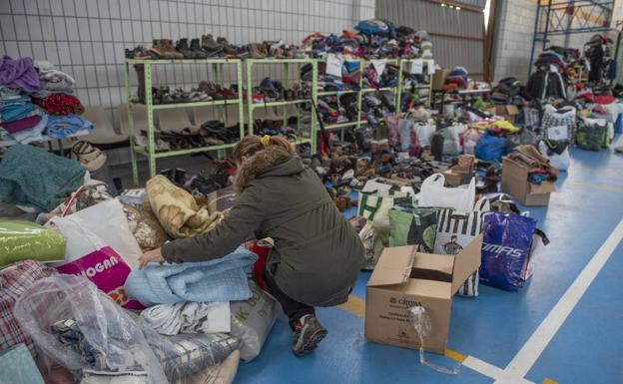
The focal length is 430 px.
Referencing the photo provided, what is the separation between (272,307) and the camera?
240cm

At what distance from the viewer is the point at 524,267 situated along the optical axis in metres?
2.77

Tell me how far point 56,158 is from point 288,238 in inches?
77.6

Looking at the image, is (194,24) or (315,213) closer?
(315,213)

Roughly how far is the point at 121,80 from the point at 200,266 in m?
3.75

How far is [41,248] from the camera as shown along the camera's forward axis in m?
2.03

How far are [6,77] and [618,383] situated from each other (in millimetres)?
4290

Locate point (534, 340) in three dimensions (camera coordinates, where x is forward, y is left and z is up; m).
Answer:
(2.32, -1.22, -0.81)

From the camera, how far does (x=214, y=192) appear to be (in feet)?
12.4

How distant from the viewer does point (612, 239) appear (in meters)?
3.62

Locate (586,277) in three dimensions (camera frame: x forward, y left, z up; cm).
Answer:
(299, -194, -60)

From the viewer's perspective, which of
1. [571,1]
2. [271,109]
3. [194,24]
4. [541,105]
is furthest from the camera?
[571,1]

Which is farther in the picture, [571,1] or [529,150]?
[571,1]

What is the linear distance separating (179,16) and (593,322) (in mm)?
5216

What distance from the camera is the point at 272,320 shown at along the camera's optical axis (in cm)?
239

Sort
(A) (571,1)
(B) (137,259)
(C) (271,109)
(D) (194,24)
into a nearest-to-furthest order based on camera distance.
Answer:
(B) (137,259) → (D) (194,24) → (C) (271,109) → (A) (571,1)

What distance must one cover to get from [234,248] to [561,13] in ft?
52.2

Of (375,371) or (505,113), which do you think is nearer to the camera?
(375,371)

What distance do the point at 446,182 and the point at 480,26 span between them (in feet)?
29.2

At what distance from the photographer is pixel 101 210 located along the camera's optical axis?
244 cm

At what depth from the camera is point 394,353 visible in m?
2.23

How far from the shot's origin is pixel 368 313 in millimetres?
2283

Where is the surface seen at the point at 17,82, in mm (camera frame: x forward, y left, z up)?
(3229, 2232, 834)
